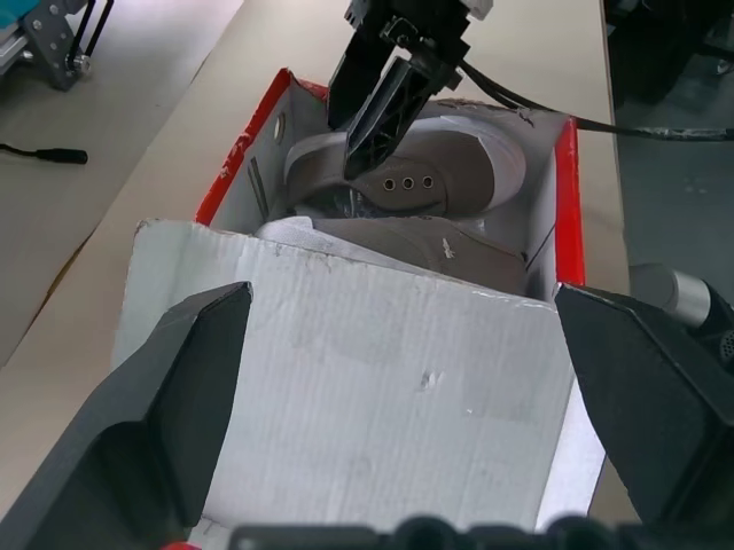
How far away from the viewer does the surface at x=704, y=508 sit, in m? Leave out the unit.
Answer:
0.063
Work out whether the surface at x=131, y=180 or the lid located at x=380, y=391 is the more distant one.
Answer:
surface at x=131, y=180
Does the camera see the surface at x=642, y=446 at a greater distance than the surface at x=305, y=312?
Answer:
no
